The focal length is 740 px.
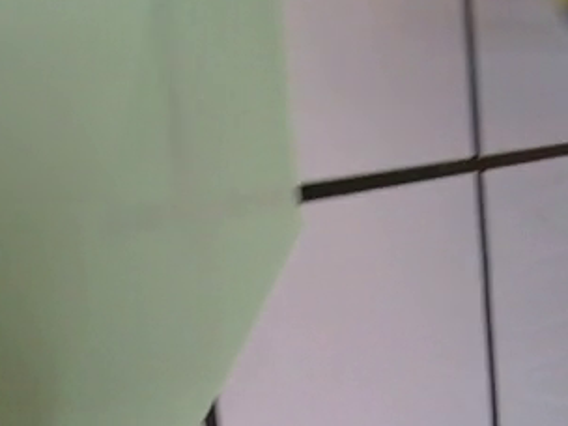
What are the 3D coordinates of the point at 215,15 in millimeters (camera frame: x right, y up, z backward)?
(-13, 36, -140)

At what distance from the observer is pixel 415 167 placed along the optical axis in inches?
7.28

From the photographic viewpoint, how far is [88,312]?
0.384 ft

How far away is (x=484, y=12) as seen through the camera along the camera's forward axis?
209mm

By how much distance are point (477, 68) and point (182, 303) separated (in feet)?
0.371

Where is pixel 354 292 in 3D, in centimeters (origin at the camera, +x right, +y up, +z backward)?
(1.5, -1.8, -16.7)

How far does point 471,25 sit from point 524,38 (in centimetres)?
2.7

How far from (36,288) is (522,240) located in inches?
6.02

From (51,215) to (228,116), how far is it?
0.140 feet

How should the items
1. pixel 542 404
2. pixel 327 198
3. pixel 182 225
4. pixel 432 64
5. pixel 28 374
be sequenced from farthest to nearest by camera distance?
pixel 542 404 > pixel 432 64 > pixel 327 198 > pixel 182 225 > pixel 28 374

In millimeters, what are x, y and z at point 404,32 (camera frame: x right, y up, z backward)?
(27, 41, -183)

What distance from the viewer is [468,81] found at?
20.3 centimetres

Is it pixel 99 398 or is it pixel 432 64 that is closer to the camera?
pixel 99 398

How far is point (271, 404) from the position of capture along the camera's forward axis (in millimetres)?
147

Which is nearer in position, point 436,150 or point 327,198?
point 327,198

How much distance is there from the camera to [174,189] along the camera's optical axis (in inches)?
5.18

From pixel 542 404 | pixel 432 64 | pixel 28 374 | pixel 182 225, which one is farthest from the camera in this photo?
pixel 542 404

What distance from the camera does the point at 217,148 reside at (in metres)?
0.139

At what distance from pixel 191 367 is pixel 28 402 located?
0.033 m

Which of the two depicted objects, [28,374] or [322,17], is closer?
[28,374]

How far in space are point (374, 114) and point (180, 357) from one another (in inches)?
2.94

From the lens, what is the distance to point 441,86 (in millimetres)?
194

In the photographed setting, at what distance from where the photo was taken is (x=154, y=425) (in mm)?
126
